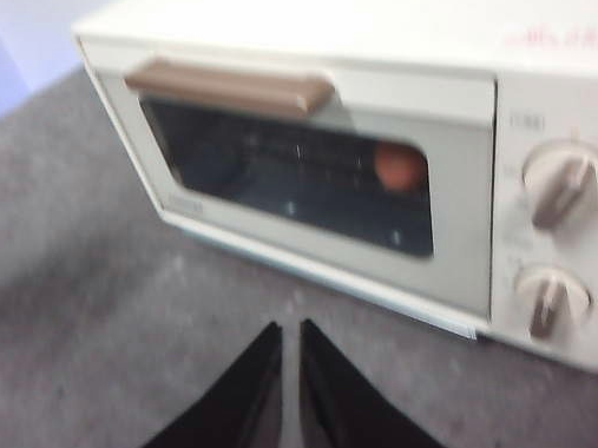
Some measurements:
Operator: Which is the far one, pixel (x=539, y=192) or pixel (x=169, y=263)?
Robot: pixel (x=169, y=263)
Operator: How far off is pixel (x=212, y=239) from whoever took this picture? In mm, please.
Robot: 462
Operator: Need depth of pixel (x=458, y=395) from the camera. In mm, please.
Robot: 337
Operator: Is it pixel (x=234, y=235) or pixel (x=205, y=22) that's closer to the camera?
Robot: pixel (x=205, y=22)
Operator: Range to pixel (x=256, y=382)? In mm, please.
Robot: 92
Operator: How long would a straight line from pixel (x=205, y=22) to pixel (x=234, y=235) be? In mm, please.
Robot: 176
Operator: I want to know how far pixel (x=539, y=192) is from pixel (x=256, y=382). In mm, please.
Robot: 195
